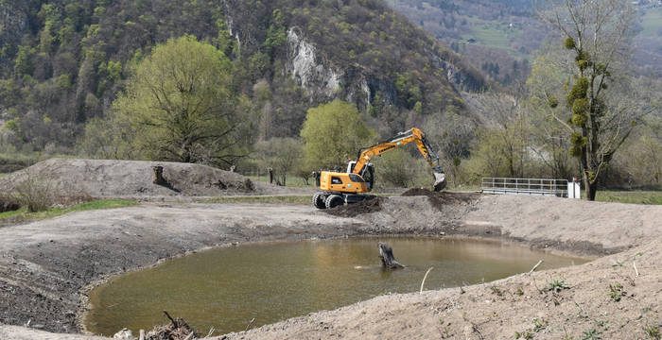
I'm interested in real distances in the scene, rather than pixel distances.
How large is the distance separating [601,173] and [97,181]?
45514mm

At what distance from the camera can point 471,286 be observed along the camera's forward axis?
916cm

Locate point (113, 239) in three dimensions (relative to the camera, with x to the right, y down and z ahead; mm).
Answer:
(-8339, 2659, 19219)

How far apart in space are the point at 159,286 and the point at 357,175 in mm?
16661

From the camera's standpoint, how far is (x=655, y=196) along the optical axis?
1405 inches

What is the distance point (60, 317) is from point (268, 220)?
15789 mm

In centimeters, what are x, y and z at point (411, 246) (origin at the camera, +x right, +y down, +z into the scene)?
(387, 365, 2406)

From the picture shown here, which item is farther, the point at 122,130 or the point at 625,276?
the point at 122,130

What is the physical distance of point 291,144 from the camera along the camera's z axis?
210 ft

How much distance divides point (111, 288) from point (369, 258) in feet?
31.8

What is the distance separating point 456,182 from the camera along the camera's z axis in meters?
51.7

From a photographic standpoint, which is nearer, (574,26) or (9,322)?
(9,322)

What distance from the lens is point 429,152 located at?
3102 centimetres

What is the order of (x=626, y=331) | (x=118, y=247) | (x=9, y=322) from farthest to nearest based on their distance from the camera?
(x=118, y=247) > (x=9, y=322) > (x=626, y=331)

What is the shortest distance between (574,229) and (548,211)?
9.01 feet

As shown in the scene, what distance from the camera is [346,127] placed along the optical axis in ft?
194

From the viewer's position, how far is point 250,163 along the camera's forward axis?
61781 millimetres

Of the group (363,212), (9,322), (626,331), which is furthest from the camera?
(363,212)

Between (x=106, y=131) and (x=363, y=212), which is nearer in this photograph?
(x=363, y=212)

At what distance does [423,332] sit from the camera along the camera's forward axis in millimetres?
7297

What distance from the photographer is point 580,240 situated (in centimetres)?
2270

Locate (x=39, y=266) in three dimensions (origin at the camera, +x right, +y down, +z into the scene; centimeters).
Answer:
(-828, 275, 1426)

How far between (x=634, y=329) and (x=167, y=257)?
675 inches
